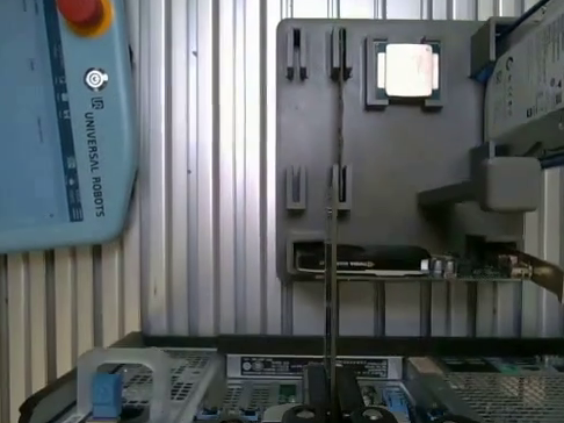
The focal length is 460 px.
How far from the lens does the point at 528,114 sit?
0.306 metres

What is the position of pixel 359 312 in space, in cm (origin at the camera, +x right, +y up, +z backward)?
(6.6, -8.5, -38.2)

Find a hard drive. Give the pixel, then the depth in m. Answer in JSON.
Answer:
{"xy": [556, 67], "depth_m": 0.278}

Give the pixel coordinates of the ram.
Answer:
[331, 246]

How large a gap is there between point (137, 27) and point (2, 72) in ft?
0.362

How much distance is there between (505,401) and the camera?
0.859 ft

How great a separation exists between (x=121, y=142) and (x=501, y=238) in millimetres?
296

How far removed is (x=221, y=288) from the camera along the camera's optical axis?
0.384 meters

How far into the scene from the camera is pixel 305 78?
0.381 meters

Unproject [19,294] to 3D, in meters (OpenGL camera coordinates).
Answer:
(-0.222, -0.070, -0.385)

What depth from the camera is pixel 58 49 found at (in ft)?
1.169

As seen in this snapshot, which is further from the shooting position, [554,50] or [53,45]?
[53,45]

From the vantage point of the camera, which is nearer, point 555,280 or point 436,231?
point 555,280

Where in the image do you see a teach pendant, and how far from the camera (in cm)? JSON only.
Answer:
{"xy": [16, 95], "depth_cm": 36.0}

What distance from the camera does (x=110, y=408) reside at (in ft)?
0.718

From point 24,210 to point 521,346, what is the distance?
0.412m

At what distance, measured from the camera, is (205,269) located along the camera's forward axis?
38.5cm

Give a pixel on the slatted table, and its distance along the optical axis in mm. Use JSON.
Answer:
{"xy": [214, 130], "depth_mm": 390}

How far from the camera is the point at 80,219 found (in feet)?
1.164

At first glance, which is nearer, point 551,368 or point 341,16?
point 551,368

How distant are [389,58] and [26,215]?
31.0 cm
